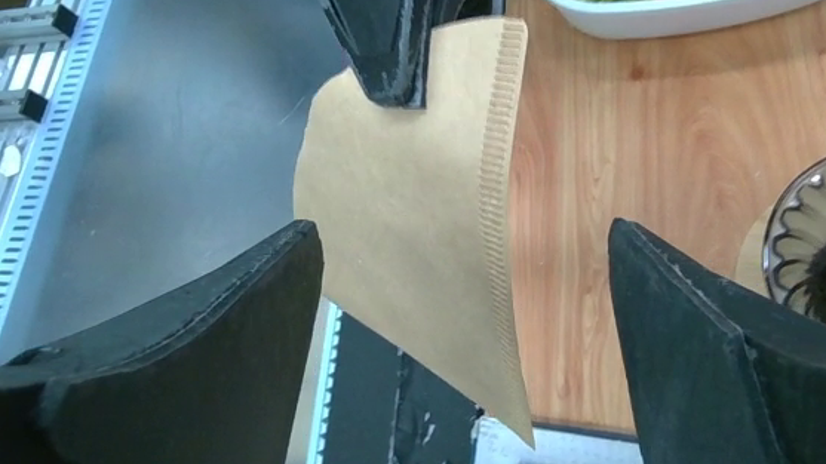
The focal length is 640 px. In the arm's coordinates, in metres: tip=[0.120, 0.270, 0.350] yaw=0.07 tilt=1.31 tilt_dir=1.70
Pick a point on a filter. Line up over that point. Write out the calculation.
Filter: pixel (421, 212)
Spot straight below the gripper: (442, 243)
Error right in the image ~ -0.005 m
Error up in the image ~ 0.008 m
Image right, in the arm's axes = (cos(yaw), sin(yaw)) = (cos(0.07), sin(0.07)) = (0.998, 0.070)
Image up, in the arm's axes = (-sin(yaw), cos(yaw)) = (-0.070, 0.998)
Move = error right * image right + error up * image up = -0.005 * (0.998, 0.070) + 0.008 * (-0.070, 0.998) = (-0.006, 0.008) m
Goal = tip + move = (0.120, 0.270) + (-0.006, 0.008) = (0.114, 0.278) m
Distance to move = sqrt((-0.006)**2 + 0.008**2) = 0.010 m
Lined up before moving (within 0.02 m)? 0.010 < 0.02, so yes
